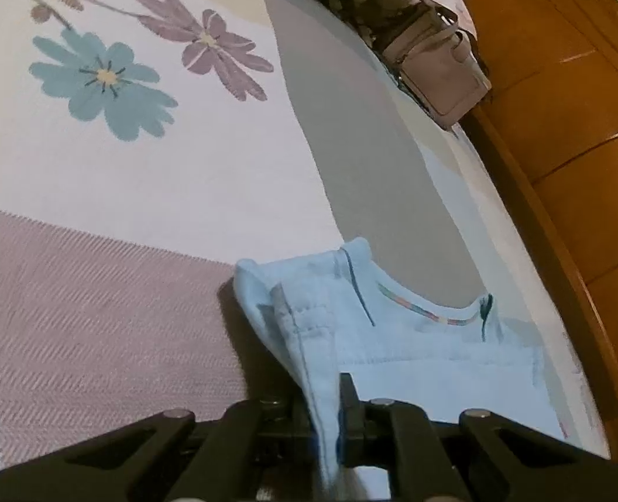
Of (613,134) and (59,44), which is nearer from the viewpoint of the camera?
(59,44)

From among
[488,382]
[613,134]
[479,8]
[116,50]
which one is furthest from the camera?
[479,8]

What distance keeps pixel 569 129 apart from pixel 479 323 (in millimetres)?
830

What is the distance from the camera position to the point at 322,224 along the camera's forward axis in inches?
8.98

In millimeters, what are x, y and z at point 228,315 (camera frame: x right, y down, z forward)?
(-27, 21, 142)

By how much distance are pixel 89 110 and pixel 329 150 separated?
17.2 centimetres

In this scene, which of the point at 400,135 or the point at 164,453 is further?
the point at 400,135

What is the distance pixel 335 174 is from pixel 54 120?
0.179m

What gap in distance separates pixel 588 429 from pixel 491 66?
0.900 m

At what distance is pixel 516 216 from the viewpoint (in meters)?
0.885

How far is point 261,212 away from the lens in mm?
193

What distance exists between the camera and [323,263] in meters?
0.191

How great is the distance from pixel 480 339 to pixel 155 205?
0.216 metres

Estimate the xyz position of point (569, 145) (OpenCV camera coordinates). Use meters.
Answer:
(0.590, -0.250, 0.851)

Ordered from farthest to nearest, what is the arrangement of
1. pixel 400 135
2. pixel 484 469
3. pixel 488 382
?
pixel 400 135, pixel 488 382, pixel 484 469

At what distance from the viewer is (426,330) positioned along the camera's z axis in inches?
8.84

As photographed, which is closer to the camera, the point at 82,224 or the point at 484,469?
the point at 484,469

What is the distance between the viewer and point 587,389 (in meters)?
0.655

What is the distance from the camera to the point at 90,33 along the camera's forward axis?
16.4 centimetres

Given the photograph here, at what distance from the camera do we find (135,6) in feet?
0.672

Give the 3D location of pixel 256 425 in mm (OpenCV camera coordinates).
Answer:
(-12, 38, 89)

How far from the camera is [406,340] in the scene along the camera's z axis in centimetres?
20.6

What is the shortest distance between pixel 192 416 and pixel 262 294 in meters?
0.058
